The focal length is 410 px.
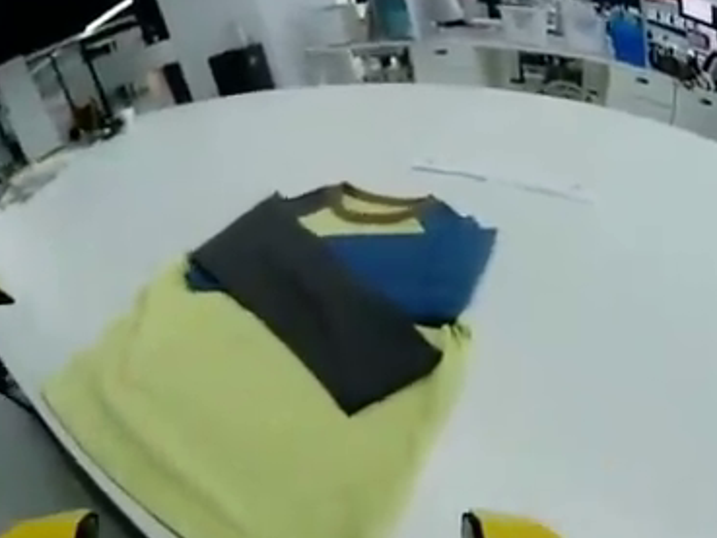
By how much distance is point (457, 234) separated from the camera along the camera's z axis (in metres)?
0.44

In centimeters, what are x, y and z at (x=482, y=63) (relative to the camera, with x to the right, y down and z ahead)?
(80.8, -127.8, 224.3)

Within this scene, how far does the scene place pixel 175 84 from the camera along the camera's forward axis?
10.593 ft

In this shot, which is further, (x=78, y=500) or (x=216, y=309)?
(x=216, y=309)

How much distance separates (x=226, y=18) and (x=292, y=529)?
3.27 metres

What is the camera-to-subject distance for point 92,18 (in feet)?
13.83

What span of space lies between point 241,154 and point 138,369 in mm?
564

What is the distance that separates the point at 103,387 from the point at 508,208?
19.42 inches

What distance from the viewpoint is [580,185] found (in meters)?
0.53

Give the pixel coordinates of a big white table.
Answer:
(636, 298)

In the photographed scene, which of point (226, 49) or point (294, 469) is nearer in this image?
point (294, 469)

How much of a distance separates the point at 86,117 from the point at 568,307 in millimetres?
6756

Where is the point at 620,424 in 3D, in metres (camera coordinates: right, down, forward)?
(0.197, 0.099, 0.240)

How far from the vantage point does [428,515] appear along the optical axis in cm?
21.2

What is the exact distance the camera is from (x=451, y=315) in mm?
336

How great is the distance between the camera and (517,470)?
0.23 metres

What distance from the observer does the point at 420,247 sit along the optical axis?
1.407 ft

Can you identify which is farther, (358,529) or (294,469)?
(294,469)
